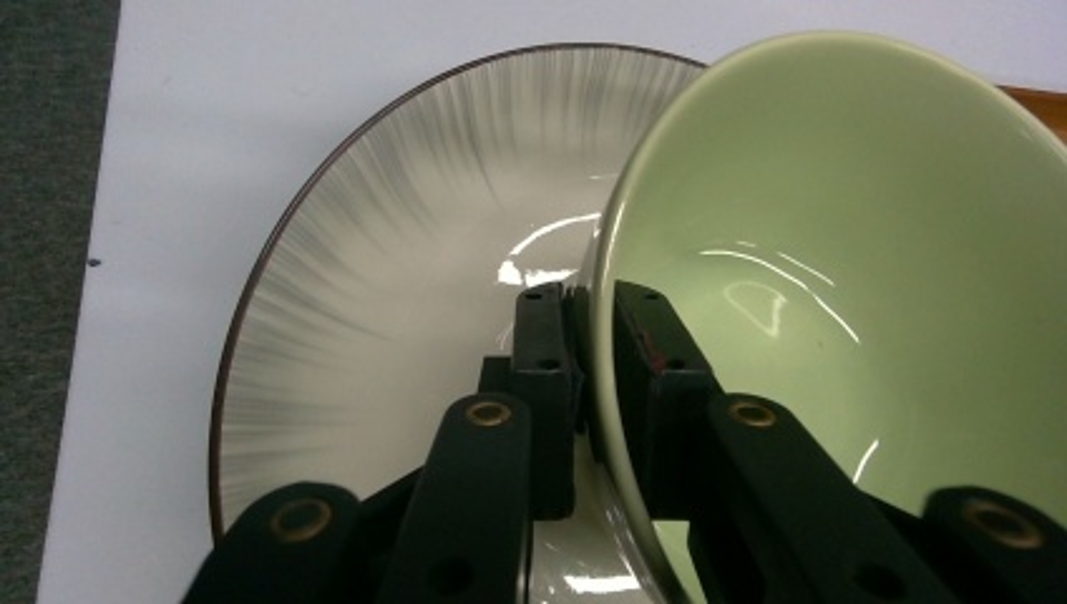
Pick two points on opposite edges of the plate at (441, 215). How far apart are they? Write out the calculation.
Physical size ≈ 13.0 cm
Opposite edges: (212, 511), (586, 46)
Size in pixels = √((586 - 212)² + (511 - 46)²) = 597 px
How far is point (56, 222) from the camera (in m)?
0.72
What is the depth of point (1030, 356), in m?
0.12
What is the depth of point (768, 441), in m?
0.07
